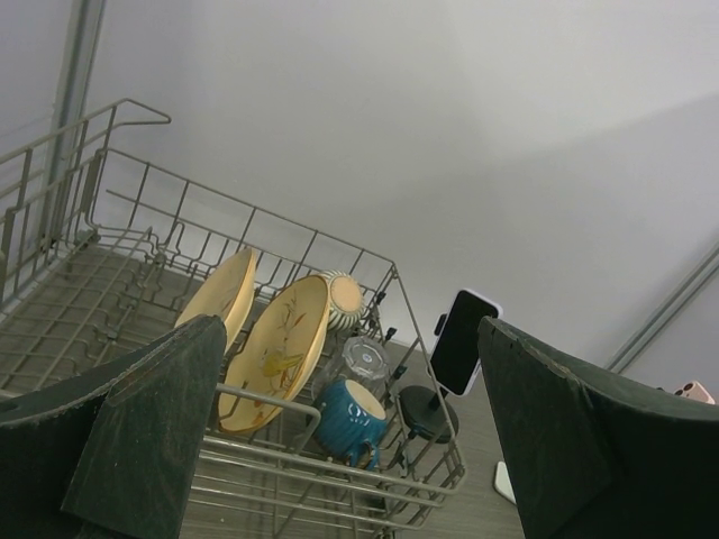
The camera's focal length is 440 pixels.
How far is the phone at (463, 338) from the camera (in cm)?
66.2
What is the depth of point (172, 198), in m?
0.72
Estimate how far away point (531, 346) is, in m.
0.11
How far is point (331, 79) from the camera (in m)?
0.66
